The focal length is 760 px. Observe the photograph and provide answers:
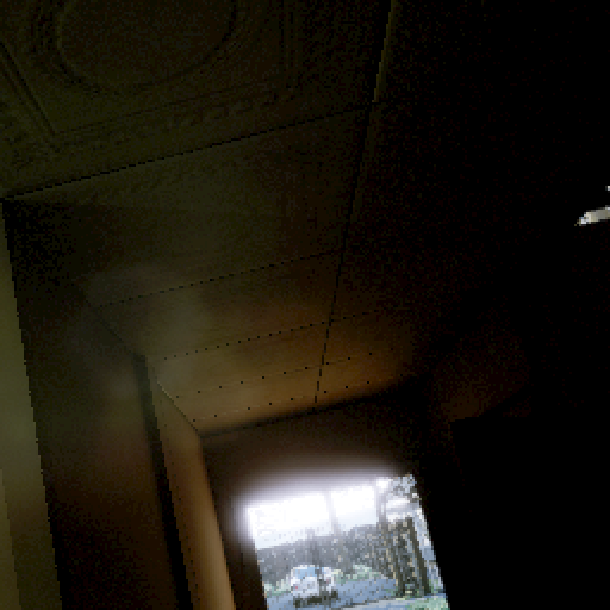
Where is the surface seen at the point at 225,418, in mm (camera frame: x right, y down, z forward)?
(-659, 907, 6004)

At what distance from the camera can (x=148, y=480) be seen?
3312 mm

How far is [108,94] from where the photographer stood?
5.56 feet

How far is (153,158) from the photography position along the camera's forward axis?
2007 millimetres

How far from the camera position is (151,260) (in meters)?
2.64

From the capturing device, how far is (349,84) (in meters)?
1.95

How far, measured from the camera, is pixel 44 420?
74.3 inches

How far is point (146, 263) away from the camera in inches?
104

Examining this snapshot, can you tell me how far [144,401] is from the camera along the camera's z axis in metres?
3.68

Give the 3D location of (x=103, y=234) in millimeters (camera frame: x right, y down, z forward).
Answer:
(-640, -220, 2346)

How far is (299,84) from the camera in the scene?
74.2 inches
